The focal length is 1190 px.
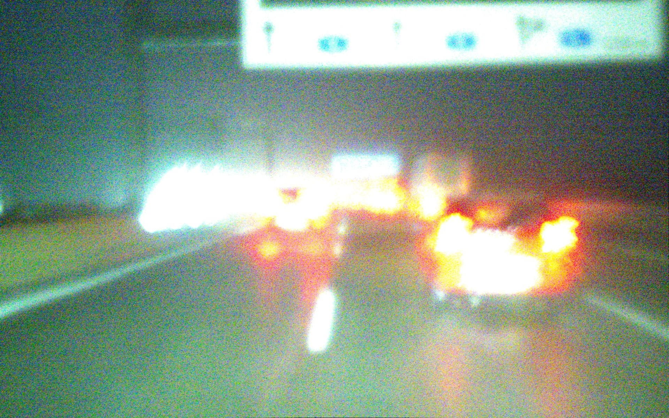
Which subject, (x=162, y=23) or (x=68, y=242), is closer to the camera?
(x=68, y=242)

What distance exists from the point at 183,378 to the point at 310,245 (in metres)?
27.3

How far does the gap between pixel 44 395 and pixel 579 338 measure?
6160 millimetres

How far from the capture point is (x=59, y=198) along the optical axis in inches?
968

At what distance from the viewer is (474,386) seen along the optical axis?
365 inches

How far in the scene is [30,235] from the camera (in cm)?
1994

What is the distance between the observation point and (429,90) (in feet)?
120

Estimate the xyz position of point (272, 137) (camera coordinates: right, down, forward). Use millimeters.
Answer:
(-1836, -2078, 36804)

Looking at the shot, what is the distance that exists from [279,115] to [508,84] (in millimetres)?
7042

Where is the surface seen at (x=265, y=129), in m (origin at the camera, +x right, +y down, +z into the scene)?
(-2.05, -2.31, 36.66)

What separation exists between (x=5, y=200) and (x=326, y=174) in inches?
645

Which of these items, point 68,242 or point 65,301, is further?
point 68,242

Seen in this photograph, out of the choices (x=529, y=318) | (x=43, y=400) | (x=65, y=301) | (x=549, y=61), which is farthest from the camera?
(x=549, y=61)

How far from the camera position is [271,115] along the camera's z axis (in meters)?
36.7

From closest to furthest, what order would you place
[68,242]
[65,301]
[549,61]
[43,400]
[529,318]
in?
[43,400]
[529,318]
[65,301]
[68,242]
[549,61]

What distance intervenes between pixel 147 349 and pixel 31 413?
10.3 feet

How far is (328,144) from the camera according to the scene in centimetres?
3671

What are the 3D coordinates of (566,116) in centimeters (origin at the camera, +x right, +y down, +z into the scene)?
(714, -268, 3645)

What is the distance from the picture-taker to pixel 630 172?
3653 cm

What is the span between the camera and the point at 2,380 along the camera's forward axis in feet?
30.6

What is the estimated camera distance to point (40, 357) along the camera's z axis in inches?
414

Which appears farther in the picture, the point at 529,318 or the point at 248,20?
the point at 248,20

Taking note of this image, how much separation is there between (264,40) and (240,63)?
1.03 meters
